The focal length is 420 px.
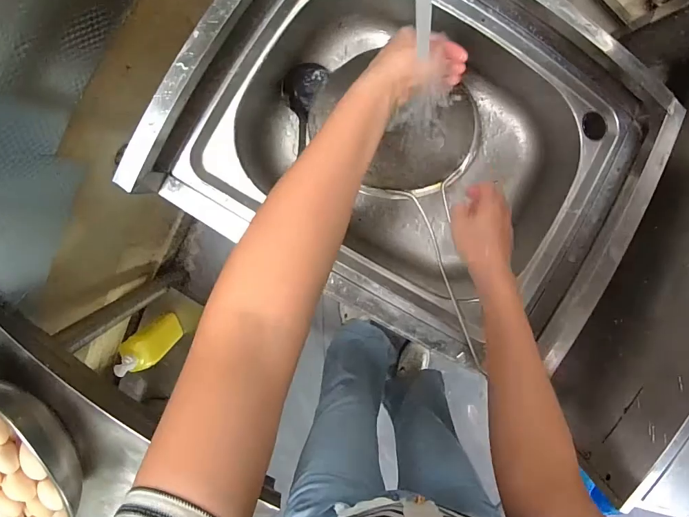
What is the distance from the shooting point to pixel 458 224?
44.5 cm

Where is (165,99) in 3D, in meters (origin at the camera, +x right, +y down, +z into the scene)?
(-0.193, -0.165, 0.398)

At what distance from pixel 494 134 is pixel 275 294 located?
0.507 metres

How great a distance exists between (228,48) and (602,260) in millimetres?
502

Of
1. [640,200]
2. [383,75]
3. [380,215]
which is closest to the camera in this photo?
[383,75]

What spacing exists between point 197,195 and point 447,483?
0.540 m

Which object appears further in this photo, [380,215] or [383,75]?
[380,215]

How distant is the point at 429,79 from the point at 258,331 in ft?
0.872

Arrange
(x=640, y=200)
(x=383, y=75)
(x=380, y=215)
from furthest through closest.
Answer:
1. (x=380, y=215)
2. (x=640, y=200)
3. (x=383, y=75)

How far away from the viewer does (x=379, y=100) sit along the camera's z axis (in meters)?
0.327

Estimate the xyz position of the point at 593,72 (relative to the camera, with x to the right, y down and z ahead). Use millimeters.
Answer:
(330, -250, 455)

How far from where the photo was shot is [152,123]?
0.403 metres

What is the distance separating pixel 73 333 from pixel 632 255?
87.5 cm

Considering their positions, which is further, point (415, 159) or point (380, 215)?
point (380, 215)

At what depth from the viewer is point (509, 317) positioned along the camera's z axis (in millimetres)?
372

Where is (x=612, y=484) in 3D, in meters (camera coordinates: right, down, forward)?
(0.272, 0.241, 0.329)

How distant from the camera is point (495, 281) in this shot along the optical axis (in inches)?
15.22

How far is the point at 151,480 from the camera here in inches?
7.43

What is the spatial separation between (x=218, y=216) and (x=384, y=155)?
21.6 cm

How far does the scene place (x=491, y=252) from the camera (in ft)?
1.312

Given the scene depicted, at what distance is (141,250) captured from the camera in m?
0.955

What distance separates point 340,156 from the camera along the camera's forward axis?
0.996 ft
